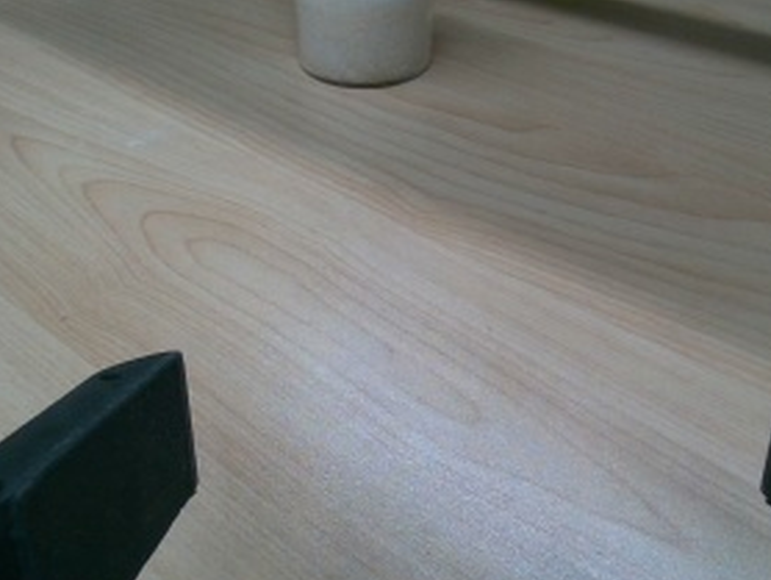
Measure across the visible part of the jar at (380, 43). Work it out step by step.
Actual size ~ 5.8 cm
Edges: (298, 43), (434, 43)
Size in pixels = 434 - 298 = 136 px
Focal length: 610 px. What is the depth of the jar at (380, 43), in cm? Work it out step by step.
Depth = focal length * actual size / size in pixels = 610 * 5.8 / 136 = 26.0 cm
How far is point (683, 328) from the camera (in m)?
0.167
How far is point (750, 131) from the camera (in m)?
0.244
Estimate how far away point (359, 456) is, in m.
0.138
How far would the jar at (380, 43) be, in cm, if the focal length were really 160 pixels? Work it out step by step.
Depth = focal length * actual size / size in pixels = 160 * 5.8 / 136 = 6.8 cm
